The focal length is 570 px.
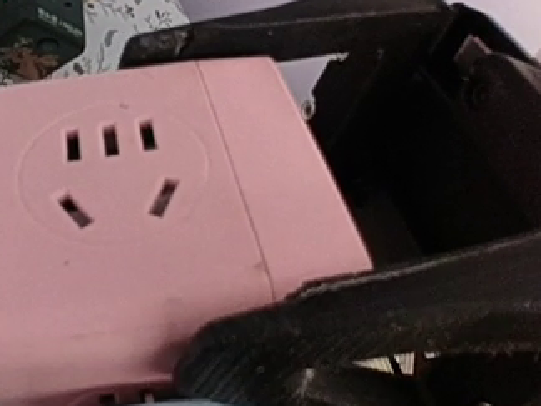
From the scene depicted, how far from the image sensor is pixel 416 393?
103 millimetres

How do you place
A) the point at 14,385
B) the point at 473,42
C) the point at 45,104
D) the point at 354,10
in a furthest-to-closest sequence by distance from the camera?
the point at 473,42 > the point at 354,10 > the point at 45,104 > the point at 14,385

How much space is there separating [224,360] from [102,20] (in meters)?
0.472

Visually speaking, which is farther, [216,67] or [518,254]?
[216,67]

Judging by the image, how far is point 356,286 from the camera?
0.071m

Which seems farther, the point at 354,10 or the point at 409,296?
the point at 354,10

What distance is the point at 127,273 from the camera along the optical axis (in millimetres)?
73

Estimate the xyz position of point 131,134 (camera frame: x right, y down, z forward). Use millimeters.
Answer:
(-23, -11, 91)

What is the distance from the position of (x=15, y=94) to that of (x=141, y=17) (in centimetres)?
48.7

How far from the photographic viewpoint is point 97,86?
0.323ft

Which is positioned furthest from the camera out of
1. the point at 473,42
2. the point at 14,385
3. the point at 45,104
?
the point at 473,42

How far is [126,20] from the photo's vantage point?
0.515 metres

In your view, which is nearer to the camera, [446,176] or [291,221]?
[291,221]

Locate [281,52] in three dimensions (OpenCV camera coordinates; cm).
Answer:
(0.3, -3.1, 11.6)

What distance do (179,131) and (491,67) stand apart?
7.5 cm

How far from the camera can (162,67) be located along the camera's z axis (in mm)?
104

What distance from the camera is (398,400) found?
98 mm

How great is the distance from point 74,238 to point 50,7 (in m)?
0.308

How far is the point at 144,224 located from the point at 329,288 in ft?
0.089

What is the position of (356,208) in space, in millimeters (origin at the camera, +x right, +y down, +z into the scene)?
(24, 1, 158)

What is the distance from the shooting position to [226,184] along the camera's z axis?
3.36 inches

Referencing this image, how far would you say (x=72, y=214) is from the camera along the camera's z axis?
78mm

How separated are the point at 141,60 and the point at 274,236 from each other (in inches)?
1.96
